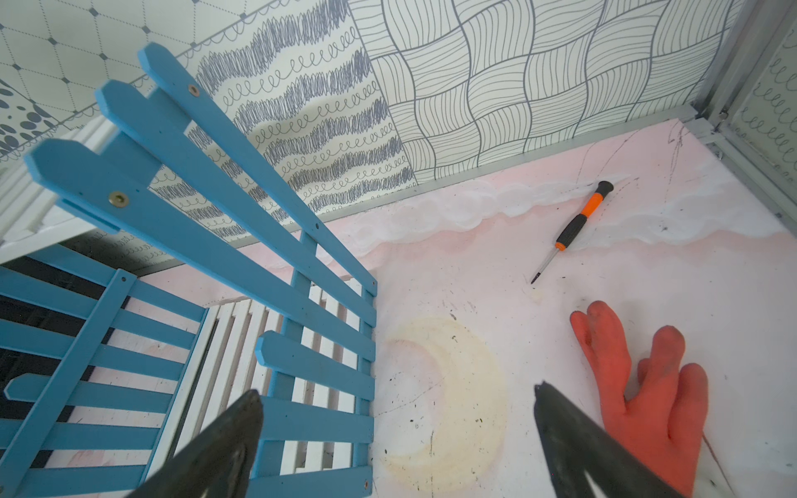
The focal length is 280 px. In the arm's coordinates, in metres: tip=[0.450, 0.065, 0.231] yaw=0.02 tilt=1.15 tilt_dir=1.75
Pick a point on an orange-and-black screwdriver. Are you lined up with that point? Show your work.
Orange-and-black screwdriver: at (574, 227)
Going straight down, the gripper lands at: (474, 450)
Error right in the image ≈ 0.144 m
Error up in the image ≈ 0.187 m
Image right, in the arm's axes = (cos(yaw), sin(yaw)) = (cos(0.02), sin(0.02)) = (1.000, 0.020)
Image up, in the arm's axes = (-sin(yaw), cos(yaw)) = (-0.020, 1.000)
Move = error right × image right + error up × image up = 0.144 × (1.000, 0.020) + 0.187 × (-0.020, 1.000) = (0.140, 0.190) m
Goal = tip + move = (0.450, 0.065) + (0.140, 0.190) = (0.590, 0.255) m
Length of the move = √(0.140² + 0.190²) = 0.236 m
Lined up (within 0.02 m)? 0.236 ≥ 0.02, so no
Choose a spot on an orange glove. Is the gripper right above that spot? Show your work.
Orange glove: at (657, 422)
Going straight down, the gripper lands at: (474, 450)
Error right in the image ≈ 0.134 m
Error up in the image ≈ 0.011 m
Image right, in the arm's axes = (cos(yaw), sin(yaw)) = (cos(0.02), sin(0.02)) = (1.000, 0.020)
Image up, in the arm's axes = (-sin(yaw), cos(yaw)) = (-0.020, 1.000)
Move = error right × image right + error up × image up = 0.134 × (1.000, 0.020) + 0.011 × (-0.020, 1.000) = (0.134, 0.014) m
Goal = tip + move = (0.450, 0.065) + (0.134, 0.014) = (0.584, 0.079) m
Length of the move = √(0.134² + 0.014²) = 0.135 m
Lined up (within 0.02 m)? 0.135 ≥ 0.02, so no
